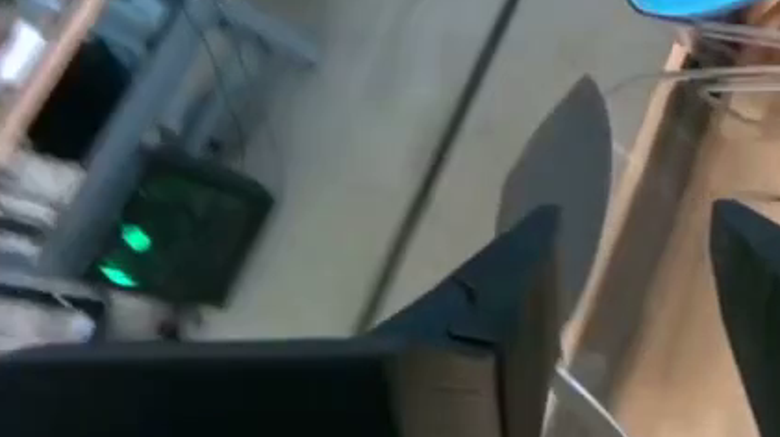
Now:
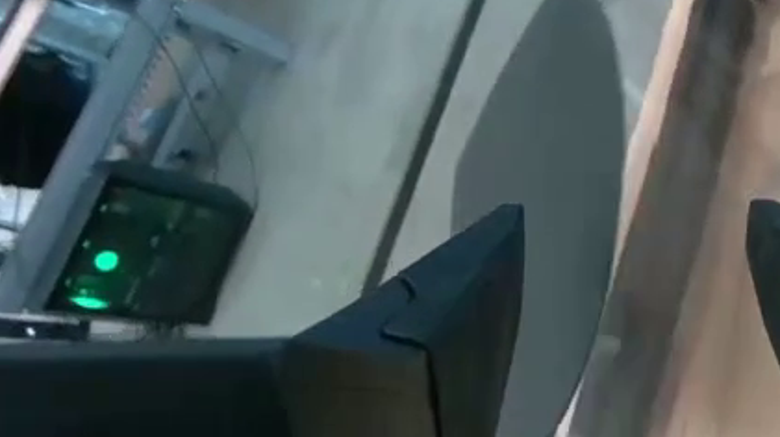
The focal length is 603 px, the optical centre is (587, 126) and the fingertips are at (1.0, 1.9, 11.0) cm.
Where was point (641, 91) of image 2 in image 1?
[628, 154]
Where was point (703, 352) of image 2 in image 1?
[656, 329]
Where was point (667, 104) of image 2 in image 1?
[647, 162]
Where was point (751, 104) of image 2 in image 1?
[706, 161]
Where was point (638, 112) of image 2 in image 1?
[625, 166]
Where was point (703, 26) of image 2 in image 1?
[672, 118]
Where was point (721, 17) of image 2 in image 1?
[686, 114]
